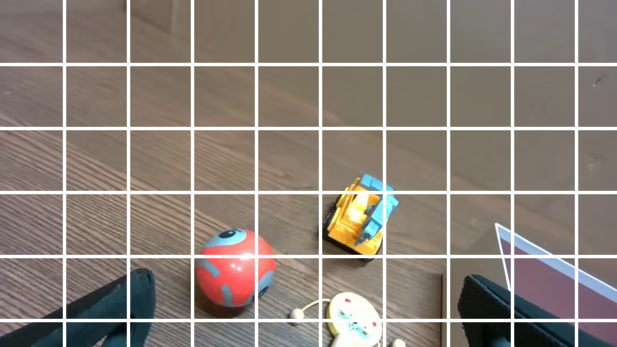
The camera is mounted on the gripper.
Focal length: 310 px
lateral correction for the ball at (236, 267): Left.
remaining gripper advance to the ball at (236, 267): 0.10 m.
